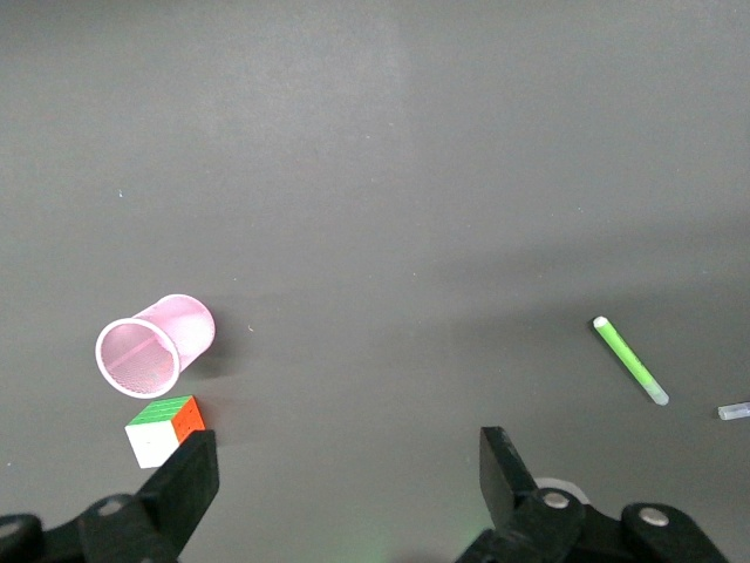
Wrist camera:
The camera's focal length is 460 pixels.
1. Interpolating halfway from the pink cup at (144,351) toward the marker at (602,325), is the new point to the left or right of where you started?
right
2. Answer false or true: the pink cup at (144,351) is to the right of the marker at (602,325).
false
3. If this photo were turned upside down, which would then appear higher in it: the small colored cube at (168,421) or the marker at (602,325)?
the small colored cube
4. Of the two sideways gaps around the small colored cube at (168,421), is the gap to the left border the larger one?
no
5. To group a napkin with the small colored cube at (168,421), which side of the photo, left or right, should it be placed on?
left
